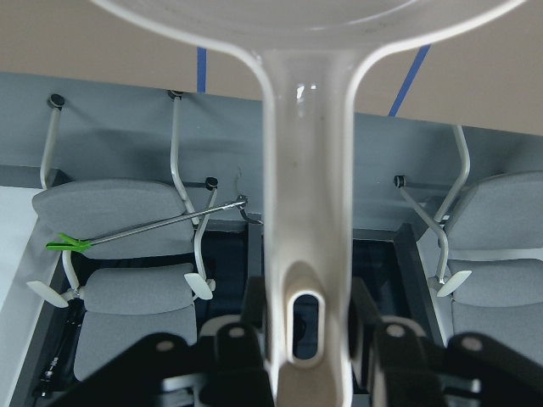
In three-dimensional space, how far apart are the spot at (412, 343) and the spot at (66, 30)?
Answer: 0.44 m
Give me the depth of the spot at (84, 125).
Answer: 1.54 m
Is the spot at (66, 30) set back farther from the camera than the spot at (175, 256)?
Answer: no
camera distance: the spot at (309, 72) less than the spot at (517, 236)?
Answer: yes
Does the spot at (30, 131) sit beyond the 1 m mark from the camera?
Answer: yes
